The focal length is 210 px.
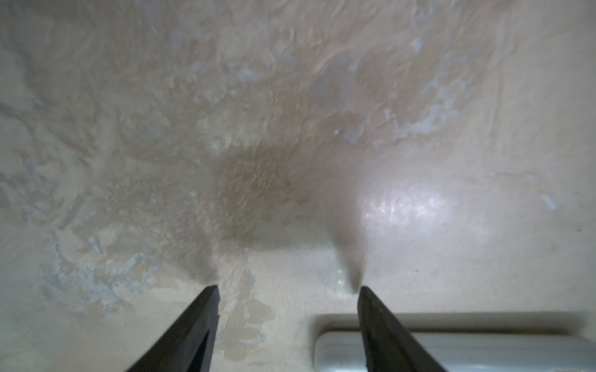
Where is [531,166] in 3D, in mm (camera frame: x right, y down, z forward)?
(81, -4, 69)

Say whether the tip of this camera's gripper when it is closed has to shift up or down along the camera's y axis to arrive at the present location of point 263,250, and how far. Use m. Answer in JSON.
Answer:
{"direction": "up", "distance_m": 0.022}

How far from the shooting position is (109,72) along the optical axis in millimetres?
64

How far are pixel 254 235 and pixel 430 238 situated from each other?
0.071 metres

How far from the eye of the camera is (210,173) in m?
0.077

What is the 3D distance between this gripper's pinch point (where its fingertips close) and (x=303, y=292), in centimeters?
1.2

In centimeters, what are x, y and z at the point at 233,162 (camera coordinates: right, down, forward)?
(-1.9, -0.6, 7.5)

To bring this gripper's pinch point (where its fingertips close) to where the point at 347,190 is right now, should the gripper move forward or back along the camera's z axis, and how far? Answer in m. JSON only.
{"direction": "back", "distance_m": 0.017}

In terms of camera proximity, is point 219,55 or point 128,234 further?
point 128,234

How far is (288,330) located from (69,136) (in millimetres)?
127

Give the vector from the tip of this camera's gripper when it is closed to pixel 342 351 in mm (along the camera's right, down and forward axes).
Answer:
(28, 29, 9)

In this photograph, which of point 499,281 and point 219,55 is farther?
point 499,281

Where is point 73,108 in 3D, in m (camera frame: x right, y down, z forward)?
(-0.071, -0.022, 0.069)

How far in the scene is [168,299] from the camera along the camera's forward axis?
0.109m

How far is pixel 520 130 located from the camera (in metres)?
0.065

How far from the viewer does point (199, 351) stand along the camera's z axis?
0.079m

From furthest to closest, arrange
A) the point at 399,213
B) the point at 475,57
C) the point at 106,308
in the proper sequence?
the point at 106,308
the point at 399,213
the point at 475,57

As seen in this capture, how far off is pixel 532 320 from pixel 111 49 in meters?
0.201

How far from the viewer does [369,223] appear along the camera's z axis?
0.082 m

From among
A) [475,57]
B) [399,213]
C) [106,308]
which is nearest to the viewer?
[475,57]

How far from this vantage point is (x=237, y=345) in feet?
0.405

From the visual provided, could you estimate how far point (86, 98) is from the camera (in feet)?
0.222

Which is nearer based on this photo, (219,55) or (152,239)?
(219,55)

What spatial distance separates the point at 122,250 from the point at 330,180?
9.7 centimetres

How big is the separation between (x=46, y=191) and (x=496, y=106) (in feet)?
0.534

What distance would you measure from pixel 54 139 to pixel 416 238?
14.0cm

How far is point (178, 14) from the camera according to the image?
57 mm
